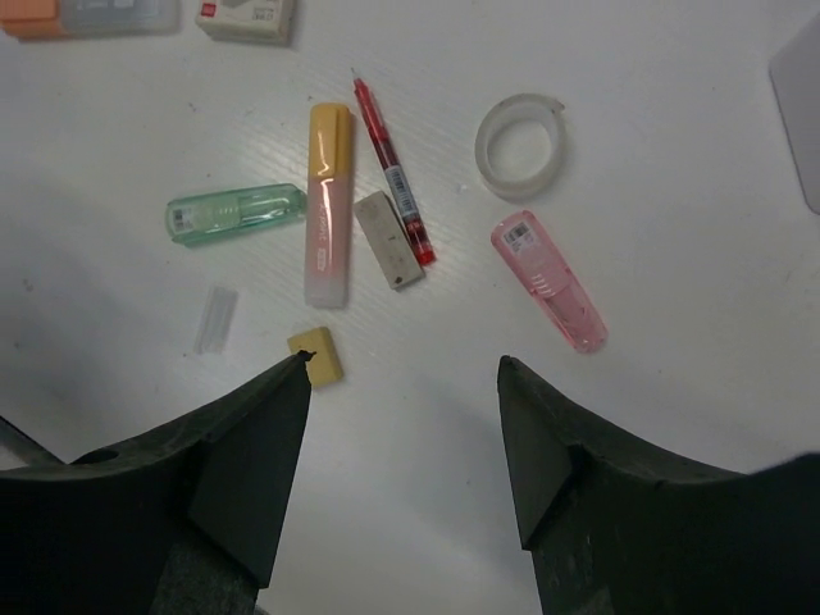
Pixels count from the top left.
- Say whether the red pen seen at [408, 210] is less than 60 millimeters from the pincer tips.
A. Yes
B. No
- B
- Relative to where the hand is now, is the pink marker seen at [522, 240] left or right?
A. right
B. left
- A
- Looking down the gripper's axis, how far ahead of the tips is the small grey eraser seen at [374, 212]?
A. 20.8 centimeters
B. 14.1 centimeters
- B
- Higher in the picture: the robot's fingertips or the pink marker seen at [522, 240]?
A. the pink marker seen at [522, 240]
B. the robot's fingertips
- A
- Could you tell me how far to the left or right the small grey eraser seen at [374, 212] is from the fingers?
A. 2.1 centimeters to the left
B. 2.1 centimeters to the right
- A
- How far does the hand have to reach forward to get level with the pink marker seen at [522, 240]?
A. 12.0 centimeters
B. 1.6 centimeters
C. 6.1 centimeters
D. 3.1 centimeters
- A
